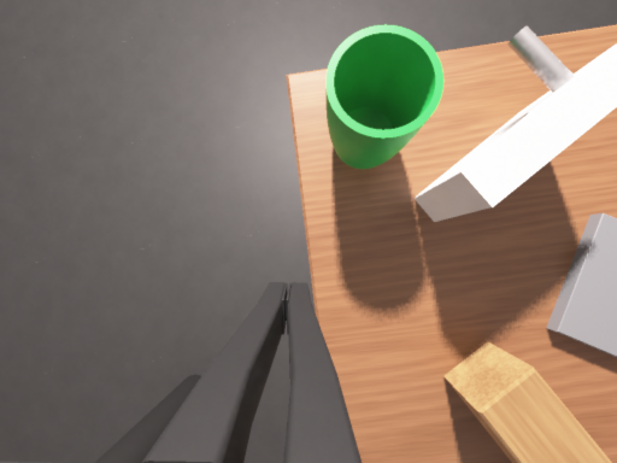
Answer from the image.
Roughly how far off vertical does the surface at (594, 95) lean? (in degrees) 90°
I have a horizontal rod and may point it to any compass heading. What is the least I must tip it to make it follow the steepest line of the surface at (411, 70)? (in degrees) 89°
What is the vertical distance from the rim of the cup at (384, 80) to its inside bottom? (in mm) 66 millimetres
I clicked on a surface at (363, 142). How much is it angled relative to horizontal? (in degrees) 89°
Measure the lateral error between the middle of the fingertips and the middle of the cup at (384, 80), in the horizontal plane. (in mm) 114 millimetres
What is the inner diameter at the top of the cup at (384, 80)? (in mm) 47 millimetres
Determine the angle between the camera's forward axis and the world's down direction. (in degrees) 5°
